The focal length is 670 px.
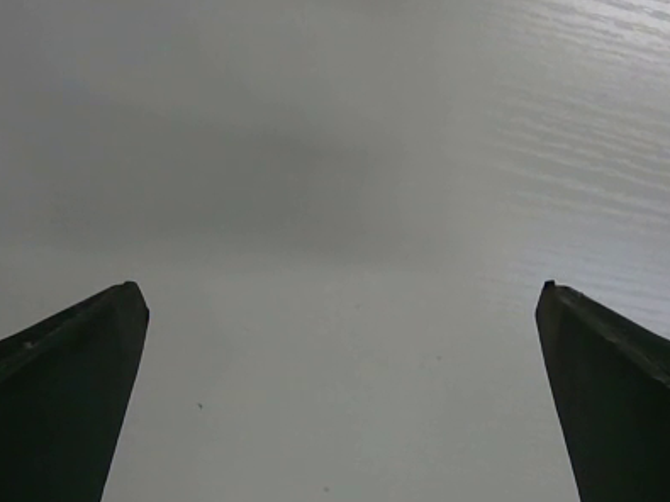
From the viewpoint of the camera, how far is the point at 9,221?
10.57 inches

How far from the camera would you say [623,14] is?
8.31 inches

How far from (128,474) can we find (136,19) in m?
0.205

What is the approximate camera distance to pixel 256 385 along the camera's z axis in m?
0.289

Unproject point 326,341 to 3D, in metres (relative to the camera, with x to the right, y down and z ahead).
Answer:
(-0.003, 0.037, 0.277)

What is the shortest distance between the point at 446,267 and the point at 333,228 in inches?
1.83

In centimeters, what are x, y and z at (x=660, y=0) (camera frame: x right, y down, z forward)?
(10.7, -8.2, 20.8)

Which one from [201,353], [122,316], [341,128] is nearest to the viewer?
[122,316]

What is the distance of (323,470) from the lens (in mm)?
305

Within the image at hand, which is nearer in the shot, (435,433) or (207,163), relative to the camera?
(207,163)

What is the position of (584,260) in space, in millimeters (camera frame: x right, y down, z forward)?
(95, 4, 249)

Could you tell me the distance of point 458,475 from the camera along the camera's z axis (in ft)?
0.979

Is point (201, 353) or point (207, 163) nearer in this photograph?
point (207, 163)

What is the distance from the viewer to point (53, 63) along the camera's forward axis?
0.784 feet

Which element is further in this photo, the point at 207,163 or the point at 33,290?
the point at 33,290

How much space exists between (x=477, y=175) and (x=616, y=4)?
74 mm

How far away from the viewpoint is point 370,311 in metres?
0.268

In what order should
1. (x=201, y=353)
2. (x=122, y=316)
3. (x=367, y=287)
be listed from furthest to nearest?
(x=201, y=353) → (x=367, y=287) → (x=122, y=316)

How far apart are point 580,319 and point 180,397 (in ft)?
0.709

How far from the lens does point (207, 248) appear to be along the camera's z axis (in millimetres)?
264

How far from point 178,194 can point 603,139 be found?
0.158m

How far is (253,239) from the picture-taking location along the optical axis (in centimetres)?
26.0

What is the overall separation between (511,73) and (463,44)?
0.76 inches
